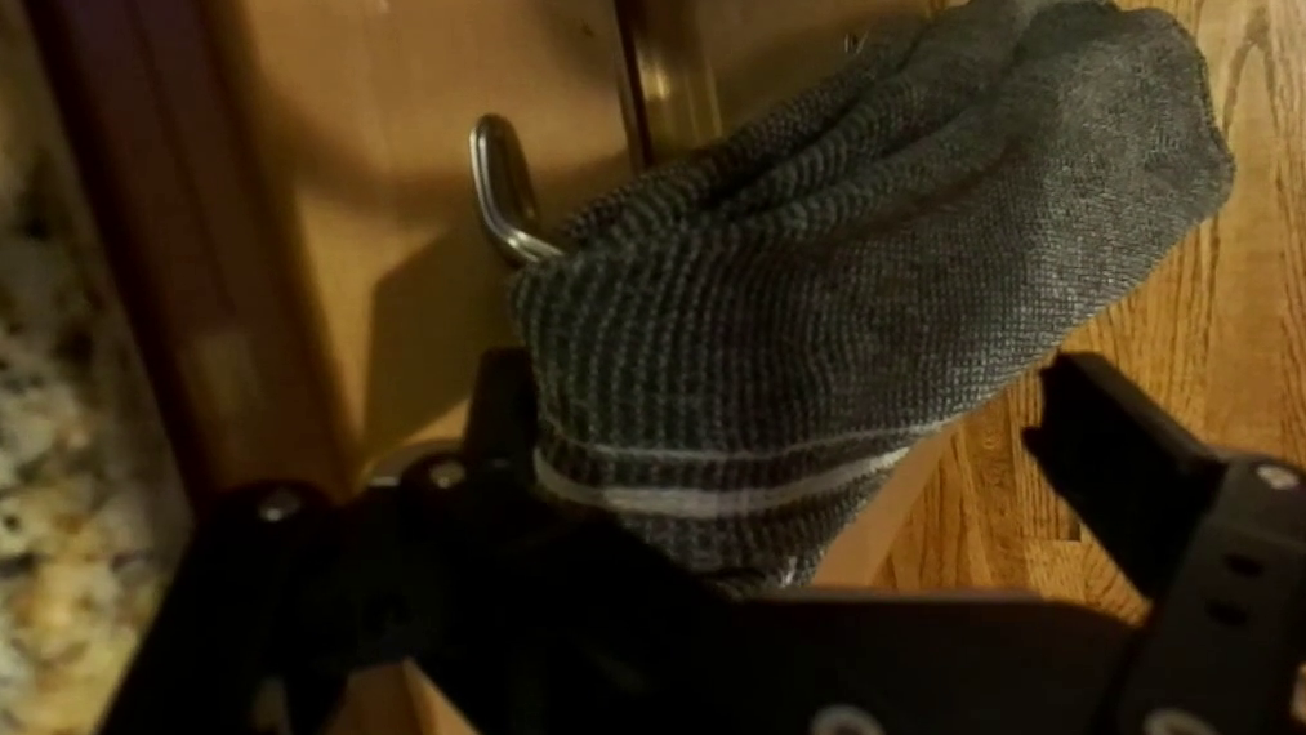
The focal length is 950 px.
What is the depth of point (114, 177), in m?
0.14
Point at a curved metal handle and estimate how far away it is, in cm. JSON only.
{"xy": [508, 212], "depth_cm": 19.9}
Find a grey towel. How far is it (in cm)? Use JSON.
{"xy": [806, 292], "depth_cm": 20.7}
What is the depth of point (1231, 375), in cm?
89.5
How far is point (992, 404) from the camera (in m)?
1.02
